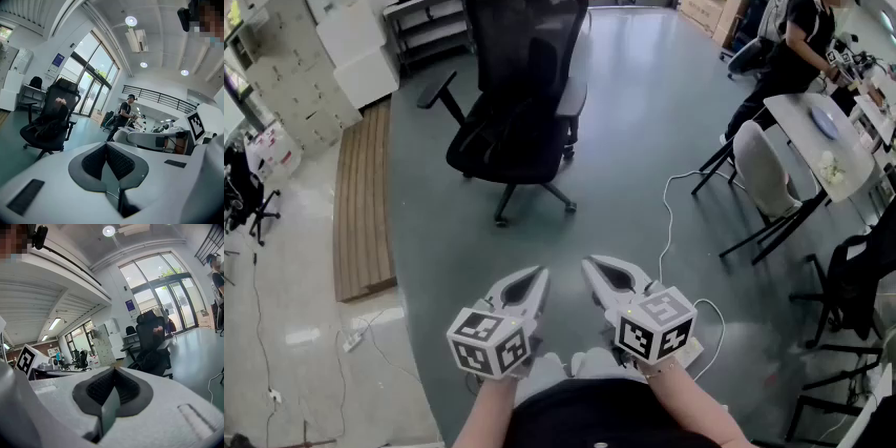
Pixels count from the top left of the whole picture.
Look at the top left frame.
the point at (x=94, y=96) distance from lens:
400.0 centimetres
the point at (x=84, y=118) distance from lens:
364.5 centimetres
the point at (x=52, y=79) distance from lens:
160.7 centimetres
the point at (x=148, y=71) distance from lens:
501.6 centimetres
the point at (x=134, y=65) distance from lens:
494.6 centimetres
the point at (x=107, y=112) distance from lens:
367.4 centimetres
